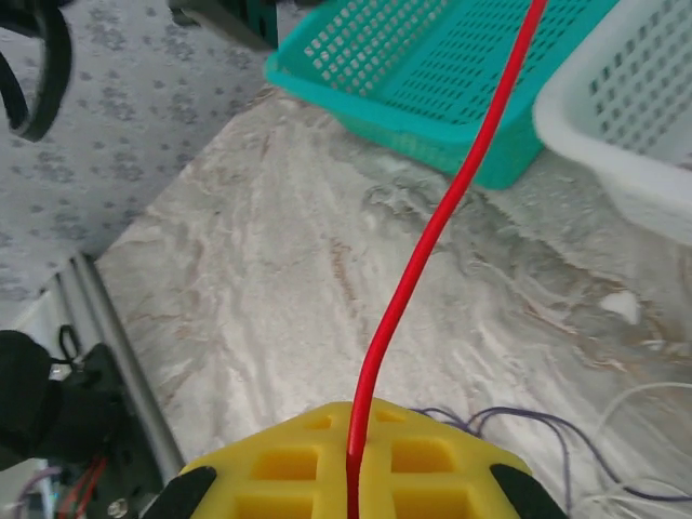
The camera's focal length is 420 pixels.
From where the picture was taken, the point at 460,461 is about 6 cm away.
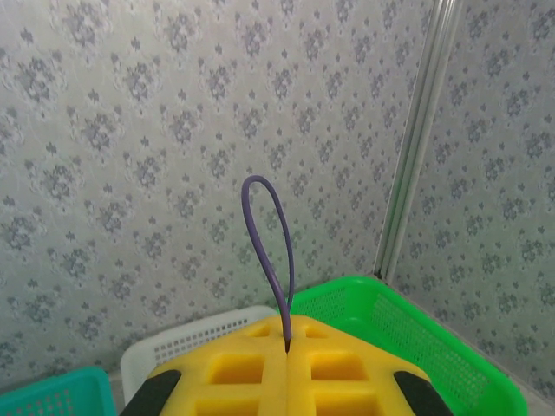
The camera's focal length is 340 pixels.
From where the picture was taken, the point at 53,240 is about 48 cm away.
